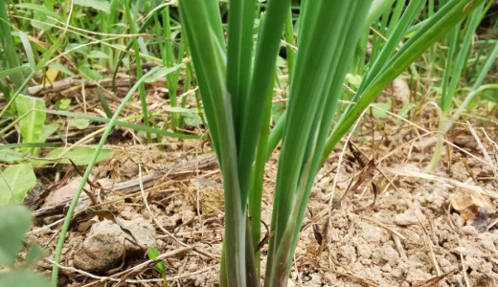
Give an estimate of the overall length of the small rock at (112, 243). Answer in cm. 6 centimetres
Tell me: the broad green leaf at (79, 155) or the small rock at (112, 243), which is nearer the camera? the small rock
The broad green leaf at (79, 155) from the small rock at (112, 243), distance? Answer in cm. 14 centimetres
